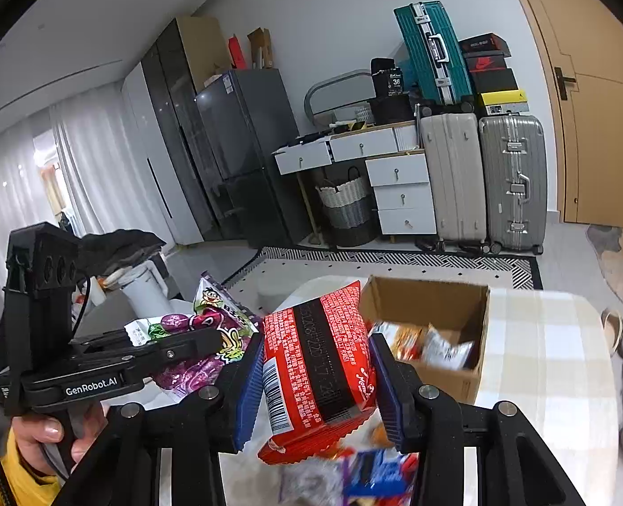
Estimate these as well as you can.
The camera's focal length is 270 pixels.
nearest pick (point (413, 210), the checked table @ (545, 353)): The checked table @ (545, 353).
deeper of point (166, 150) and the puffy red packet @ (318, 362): Point (166, 150).
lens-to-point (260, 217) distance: 218 cm.
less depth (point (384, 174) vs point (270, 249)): Point (384, 174).
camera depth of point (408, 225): 157 cm.
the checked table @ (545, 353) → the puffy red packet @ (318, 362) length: 42 cm.
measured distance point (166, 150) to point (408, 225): 251 cm.
